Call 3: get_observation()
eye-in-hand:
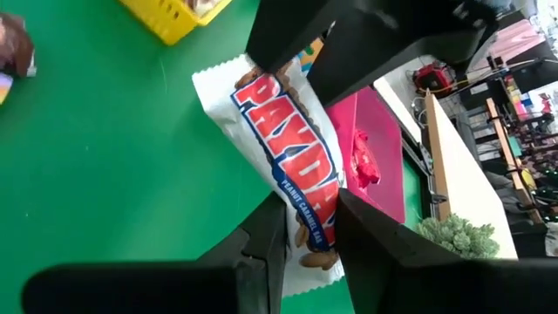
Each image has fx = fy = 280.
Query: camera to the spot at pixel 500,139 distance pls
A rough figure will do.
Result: 9ft.
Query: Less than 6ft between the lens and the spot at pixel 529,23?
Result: No.
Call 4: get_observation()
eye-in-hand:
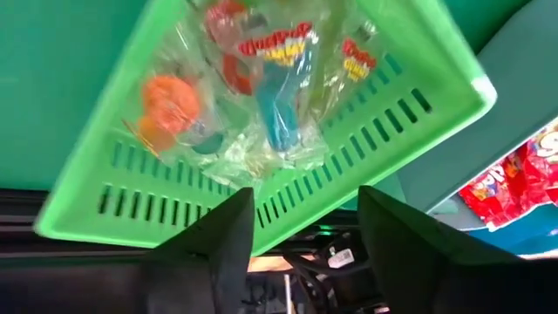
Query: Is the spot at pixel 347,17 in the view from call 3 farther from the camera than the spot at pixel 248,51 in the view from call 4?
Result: Yes.
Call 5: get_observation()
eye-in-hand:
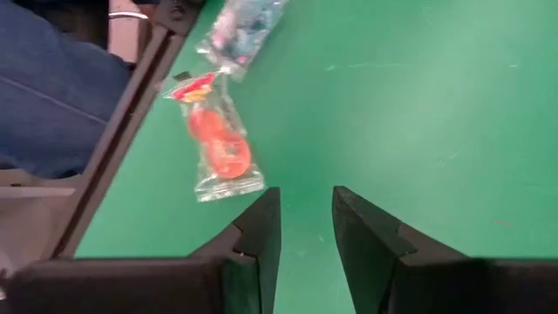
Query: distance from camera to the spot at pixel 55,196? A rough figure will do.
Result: 3ft.
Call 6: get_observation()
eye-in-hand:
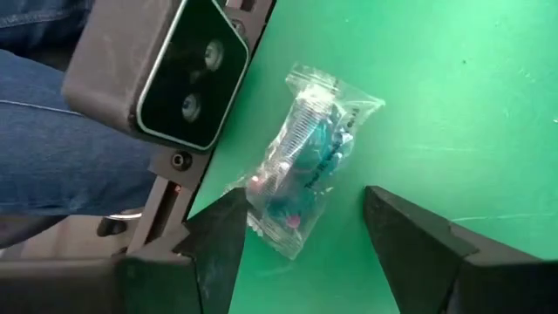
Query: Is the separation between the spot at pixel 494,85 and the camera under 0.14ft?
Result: No.
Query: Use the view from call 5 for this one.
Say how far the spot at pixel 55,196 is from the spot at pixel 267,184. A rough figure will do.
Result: 4ft.
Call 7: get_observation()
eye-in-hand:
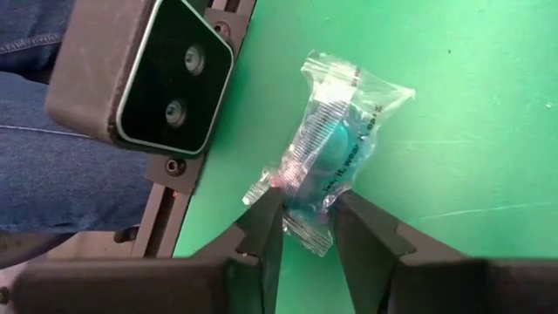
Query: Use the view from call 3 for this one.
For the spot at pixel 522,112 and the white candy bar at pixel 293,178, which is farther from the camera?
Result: The spot at pixel 522,112.
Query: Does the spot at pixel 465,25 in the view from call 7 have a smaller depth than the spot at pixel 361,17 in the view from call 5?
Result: Yes.
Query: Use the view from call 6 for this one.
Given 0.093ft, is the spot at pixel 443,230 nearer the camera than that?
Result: No.
